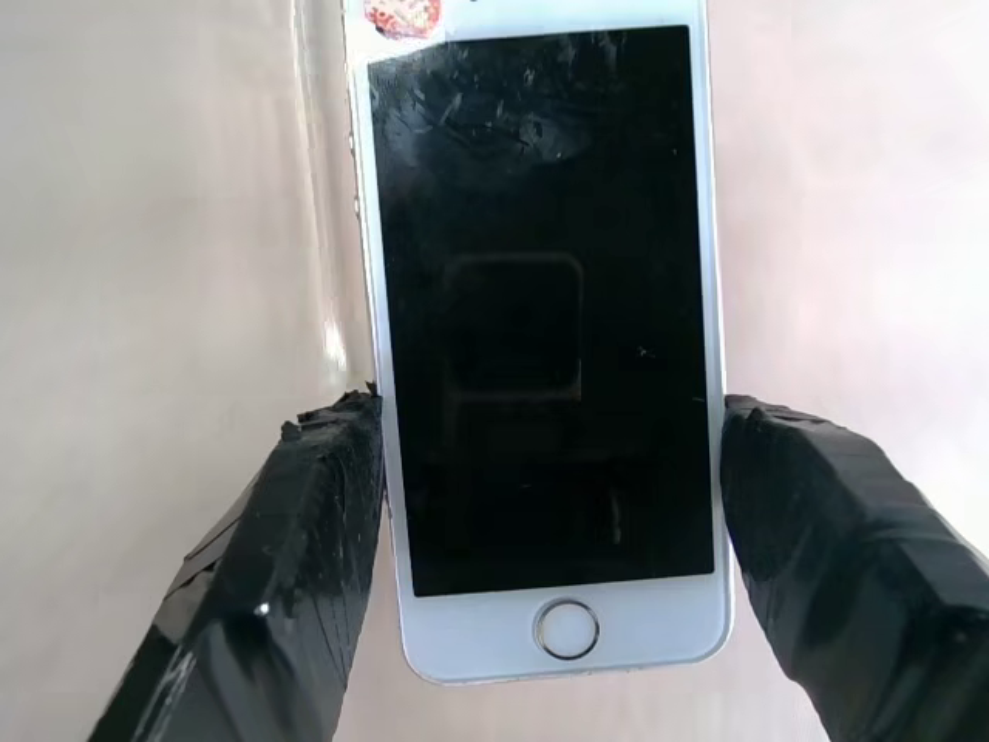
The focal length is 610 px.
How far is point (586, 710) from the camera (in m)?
0.11
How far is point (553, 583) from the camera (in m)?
0.09
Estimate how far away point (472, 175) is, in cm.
8.9
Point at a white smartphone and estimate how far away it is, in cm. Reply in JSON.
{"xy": [536, 178], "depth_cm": 8.9}
